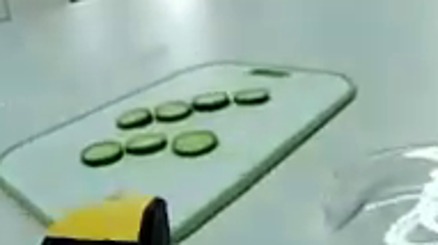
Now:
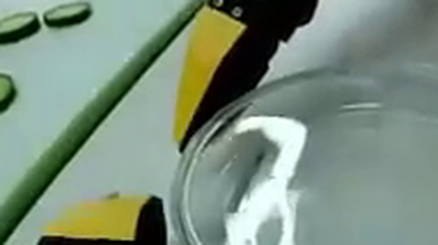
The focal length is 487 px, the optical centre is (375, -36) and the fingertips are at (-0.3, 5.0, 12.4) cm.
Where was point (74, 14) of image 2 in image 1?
[257, 97]
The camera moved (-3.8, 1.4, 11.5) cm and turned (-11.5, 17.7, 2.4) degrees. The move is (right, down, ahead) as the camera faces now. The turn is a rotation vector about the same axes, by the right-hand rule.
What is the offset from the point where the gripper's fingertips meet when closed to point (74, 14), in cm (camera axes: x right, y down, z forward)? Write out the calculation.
In image 1: (257, 97)
Lens distortion: too large to triangulate
Estimated depth: about 23.9 cm
Right of the camera: about -17.2 cm
Down from the camera: about 2.9 cm
From the fingertips = (right, down, depth) - fingertips = (-17.2, 2.9, 23.9) - (-0.3, 5.0, 12.4) = (-16.9, -2.1, 11.5) cm
Between the fingers? no
